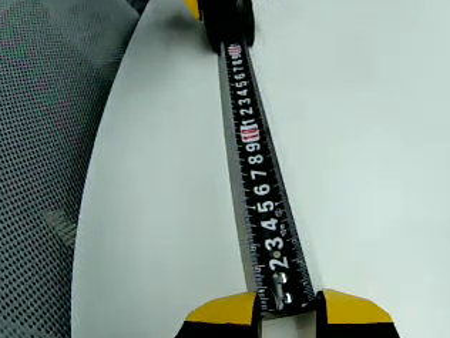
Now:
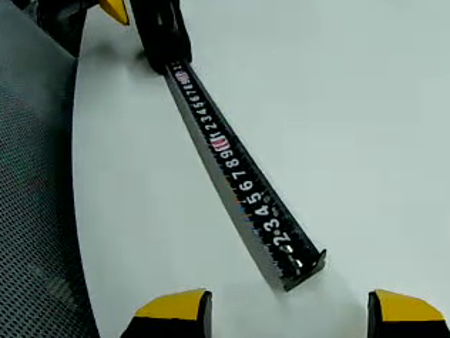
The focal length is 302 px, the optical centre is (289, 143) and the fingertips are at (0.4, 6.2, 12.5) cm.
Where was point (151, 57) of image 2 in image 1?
[208, 29]
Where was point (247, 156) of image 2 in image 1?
[273, 155]
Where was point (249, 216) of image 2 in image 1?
[253, 226]
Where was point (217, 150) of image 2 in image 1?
[244, 141]
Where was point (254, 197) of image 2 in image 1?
[265, 205]
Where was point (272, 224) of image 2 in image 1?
[275, 243]
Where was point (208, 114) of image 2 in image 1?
[248, 97]
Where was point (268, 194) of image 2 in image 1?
[282, 207]
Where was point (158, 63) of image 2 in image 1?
[214, 36]
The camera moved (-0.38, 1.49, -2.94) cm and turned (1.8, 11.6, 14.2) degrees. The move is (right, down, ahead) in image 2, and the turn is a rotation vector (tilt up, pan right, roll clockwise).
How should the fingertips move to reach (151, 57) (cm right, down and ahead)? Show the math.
Match in image 1: (208, 29)
Lens distortion: too large to triangulate
Estimated depth ≈ 26.8 cm
Right of the camera ≈ -13.7 cm
Down from the camera ≈ -8.4 cm
Offset = (right, down, depth) - fingertips = (-13.7, -8.4, 26.8) - (0.4, 6.2, 12.5) = (-14.1, -14.6, 14.3) cm
Between the fingers? no
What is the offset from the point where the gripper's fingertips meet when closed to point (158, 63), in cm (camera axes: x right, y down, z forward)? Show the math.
Match in image 1: (214, 36)
Lens distortion: too large to triangulate
Estimated depth ≈ 26.7 cm
Right of the camera ≈ -12.8 cm
Down from the camera ≈ -7.8 cm
Offset = (right, down, depth) - fingertips = (-12.8, -7.8, 26.7) - (0.4, 6.2, 12.5) = (-13.2, -14.0, 14.2) cm
Between the fingers? no
